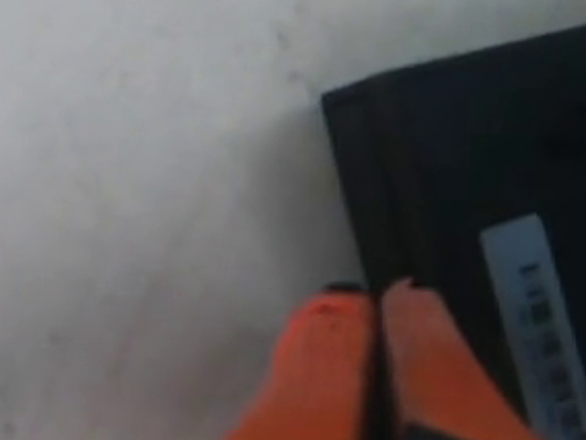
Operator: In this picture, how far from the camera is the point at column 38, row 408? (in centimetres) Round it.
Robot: Approximately 13 centimetres.
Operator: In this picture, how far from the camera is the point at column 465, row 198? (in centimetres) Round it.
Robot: Approximately 12 centimetres.
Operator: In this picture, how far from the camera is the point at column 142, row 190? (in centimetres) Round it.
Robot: Approximately 13 centimetres.
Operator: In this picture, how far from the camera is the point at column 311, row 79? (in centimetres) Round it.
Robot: Approximately 14 centimetres.
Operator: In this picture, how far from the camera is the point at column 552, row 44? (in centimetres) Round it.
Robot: Approximately 13 centimetres.
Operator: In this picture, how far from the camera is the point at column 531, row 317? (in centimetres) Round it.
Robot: Approximately 12 centimetres.
